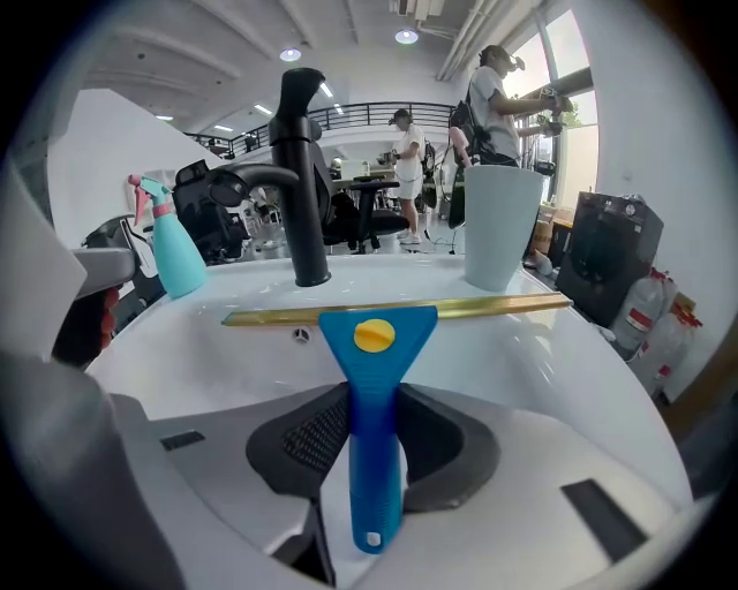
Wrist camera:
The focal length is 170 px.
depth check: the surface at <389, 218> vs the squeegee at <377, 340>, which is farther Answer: The surface at <389, 218>.
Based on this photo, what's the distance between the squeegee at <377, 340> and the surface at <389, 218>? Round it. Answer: Roughly 89cm.
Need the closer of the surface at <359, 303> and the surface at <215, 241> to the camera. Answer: The surface at <359, 303>.
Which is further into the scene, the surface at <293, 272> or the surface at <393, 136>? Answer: The surface at <393, 136>.
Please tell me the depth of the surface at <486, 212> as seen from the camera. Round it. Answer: Roughly 13cm.
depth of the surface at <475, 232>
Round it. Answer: Roughly 15cm.
